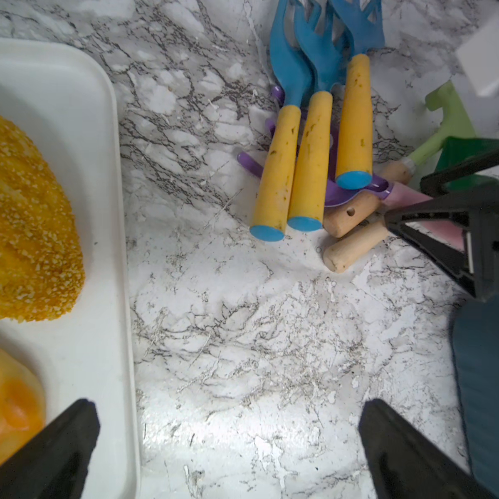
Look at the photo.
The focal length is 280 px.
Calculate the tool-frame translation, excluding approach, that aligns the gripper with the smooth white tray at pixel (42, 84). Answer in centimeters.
left: 12.3 cm, up: 9.9 cm
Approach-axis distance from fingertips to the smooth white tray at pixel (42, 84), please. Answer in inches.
6.1 in
